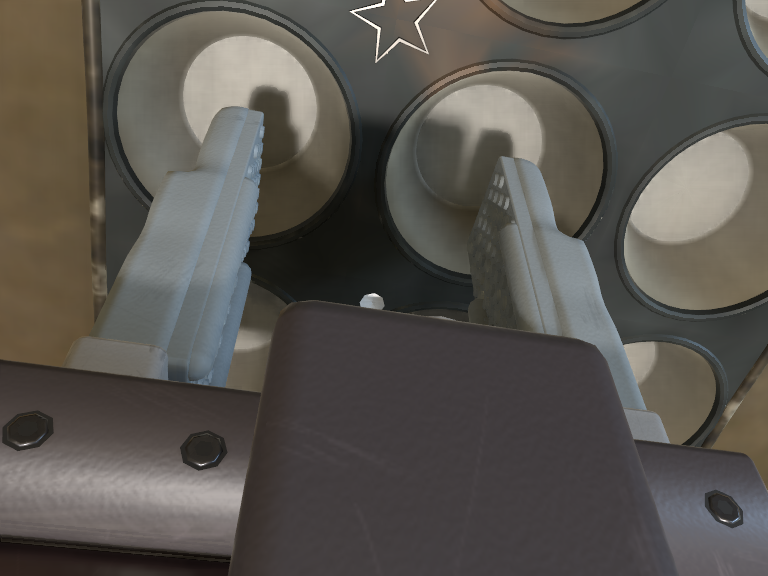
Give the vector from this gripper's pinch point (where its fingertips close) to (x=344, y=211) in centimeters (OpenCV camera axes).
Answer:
(-0.8, 0.5, 1.5)

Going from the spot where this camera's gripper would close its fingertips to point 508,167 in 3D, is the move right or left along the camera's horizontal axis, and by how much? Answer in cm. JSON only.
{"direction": "right", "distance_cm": 3.1}

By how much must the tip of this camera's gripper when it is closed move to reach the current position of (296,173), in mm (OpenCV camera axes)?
(-23, -8, 31)

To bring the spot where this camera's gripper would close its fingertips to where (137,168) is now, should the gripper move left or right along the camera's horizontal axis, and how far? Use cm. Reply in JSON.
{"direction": "left", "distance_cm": 6.2}

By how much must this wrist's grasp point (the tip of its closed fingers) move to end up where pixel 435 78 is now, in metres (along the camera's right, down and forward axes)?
(0.015, -0.025, -0.003)

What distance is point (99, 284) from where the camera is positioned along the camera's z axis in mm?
179

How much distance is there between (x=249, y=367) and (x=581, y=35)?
149 mm

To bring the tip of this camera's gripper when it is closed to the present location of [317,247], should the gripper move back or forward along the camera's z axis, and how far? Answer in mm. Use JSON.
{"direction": "forward", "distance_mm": 20}

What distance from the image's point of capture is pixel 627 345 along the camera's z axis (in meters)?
0.233

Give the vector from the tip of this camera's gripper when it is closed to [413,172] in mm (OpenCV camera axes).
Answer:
(11, -9, 36)

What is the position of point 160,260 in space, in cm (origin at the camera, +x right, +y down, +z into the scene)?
(-3.5, -0.4, 10.0)

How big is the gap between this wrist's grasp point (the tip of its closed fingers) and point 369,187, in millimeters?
11

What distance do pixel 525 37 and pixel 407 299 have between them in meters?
0.077

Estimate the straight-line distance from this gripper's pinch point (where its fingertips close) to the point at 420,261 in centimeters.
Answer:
3.2

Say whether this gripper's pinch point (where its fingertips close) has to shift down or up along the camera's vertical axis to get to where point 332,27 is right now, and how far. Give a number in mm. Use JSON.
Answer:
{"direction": "up", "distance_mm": 34}

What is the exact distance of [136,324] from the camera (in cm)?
9.0

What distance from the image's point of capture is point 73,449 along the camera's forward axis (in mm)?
65

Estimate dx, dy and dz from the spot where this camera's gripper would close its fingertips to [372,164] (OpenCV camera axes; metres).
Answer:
(0.000, -0.006, 0.008)

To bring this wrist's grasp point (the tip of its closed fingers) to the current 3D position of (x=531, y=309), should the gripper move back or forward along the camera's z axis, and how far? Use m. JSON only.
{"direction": "back", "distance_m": 0.044}

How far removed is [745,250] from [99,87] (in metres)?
0.191
